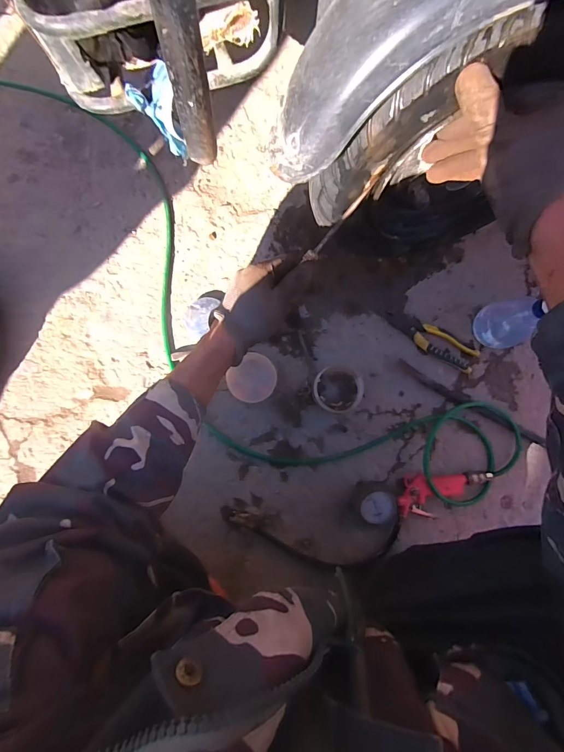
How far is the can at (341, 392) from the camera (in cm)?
63.1
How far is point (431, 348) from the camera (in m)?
0.65
